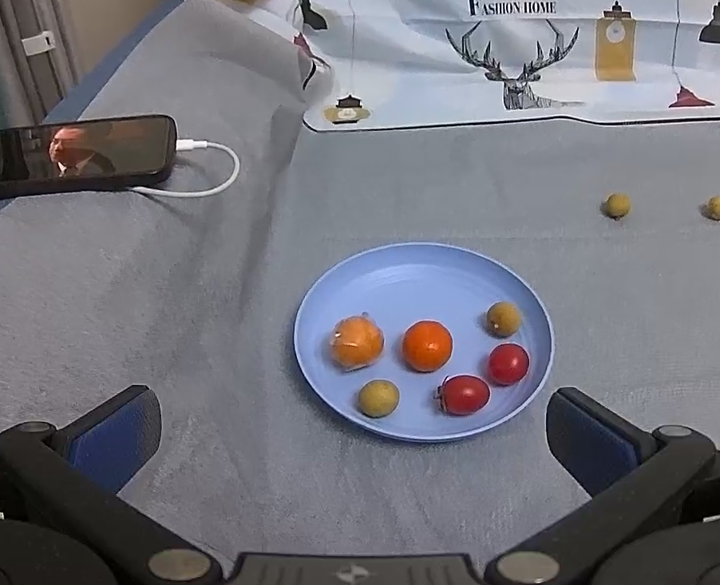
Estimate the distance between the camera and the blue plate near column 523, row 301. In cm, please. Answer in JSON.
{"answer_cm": 47.0}
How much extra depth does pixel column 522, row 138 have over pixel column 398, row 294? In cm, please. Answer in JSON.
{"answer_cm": 18.1}
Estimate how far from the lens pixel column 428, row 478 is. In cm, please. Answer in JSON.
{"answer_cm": 38.5}
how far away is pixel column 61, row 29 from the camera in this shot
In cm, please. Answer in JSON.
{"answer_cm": 93.2}
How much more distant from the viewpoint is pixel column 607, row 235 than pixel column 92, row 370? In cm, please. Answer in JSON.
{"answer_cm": 26.4}
